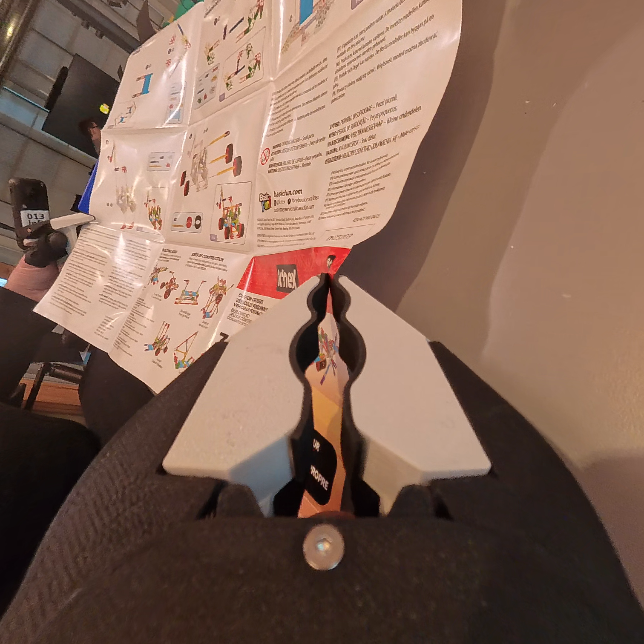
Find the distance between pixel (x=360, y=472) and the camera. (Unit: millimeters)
77
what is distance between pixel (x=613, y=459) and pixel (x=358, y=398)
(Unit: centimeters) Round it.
8
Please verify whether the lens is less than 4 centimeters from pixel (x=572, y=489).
No.
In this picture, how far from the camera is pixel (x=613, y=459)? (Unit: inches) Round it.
4
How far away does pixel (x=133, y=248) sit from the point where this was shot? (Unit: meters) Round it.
0.49
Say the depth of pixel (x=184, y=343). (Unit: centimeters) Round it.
33
